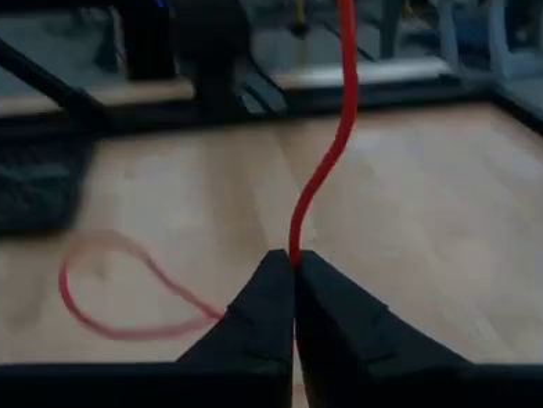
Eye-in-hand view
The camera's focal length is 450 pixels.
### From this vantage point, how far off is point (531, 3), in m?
1.785 m

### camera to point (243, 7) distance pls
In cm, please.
48.0 cm

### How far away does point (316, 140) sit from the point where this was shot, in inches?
21.1 in

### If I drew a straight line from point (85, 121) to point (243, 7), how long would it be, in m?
0.231 m

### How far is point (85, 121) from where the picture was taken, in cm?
53.1 cm

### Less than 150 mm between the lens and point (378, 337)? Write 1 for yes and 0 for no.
1

